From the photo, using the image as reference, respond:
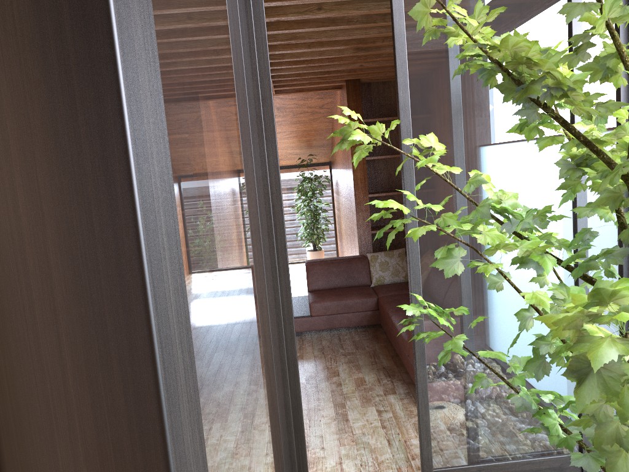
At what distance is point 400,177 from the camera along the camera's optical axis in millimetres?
6000

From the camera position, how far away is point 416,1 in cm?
217

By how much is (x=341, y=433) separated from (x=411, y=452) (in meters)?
0.43

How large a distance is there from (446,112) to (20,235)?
7.21ft

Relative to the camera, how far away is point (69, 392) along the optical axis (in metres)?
0.19

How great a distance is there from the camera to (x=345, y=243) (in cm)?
718

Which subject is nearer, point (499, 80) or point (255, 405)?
point (255, 405)

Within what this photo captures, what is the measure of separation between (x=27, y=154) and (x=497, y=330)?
7.79ft

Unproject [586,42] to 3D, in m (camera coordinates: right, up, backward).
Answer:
(0.58, 0.43, -1.20)

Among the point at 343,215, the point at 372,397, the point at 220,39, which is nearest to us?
the point at 220,39

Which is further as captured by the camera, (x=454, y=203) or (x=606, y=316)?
(x=454, y=203)

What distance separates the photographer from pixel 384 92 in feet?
19.3

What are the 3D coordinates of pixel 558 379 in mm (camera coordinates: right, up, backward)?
(1034, -618, -2401)

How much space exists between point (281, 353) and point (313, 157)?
19.7ft

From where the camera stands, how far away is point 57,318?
0.61 ft

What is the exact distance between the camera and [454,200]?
7.46 feet

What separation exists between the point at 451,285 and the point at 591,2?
1425 millimetres

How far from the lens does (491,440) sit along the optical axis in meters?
2.42

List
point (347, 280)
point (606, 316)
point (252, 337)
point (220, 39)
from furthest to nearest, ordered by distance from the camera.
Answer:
point (347, 280)
point (252, 337)
point (220, 39)
point (606, 316)

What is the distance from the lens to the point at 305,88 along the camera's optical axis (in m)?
5.85

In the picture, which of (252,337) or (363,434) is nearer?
(252,337)

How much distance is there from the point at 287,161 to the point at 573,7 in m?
7.42

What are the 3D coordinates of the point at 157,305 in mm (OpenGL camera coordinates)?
(-59, -23, -194)
